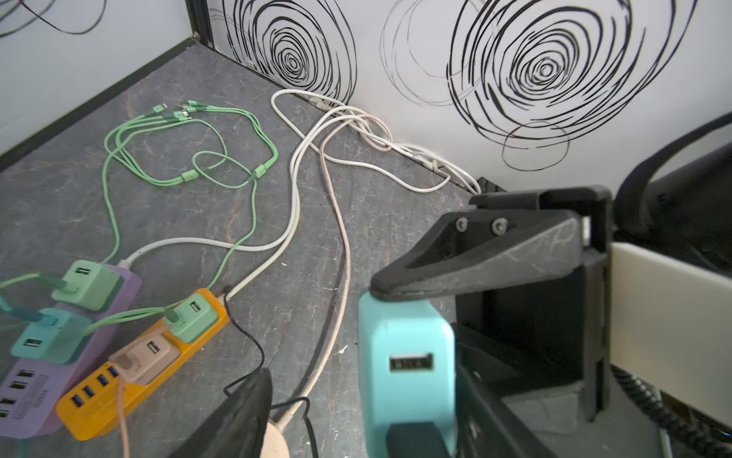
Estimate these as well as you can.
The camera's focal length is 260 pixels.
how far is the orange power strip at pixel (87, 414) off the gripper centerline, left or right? Left: 26.9 cm.
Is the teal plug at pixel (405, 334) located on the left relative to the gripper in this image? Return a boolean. False
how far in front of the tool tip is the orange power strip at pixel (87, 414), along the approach 9.1 cm.
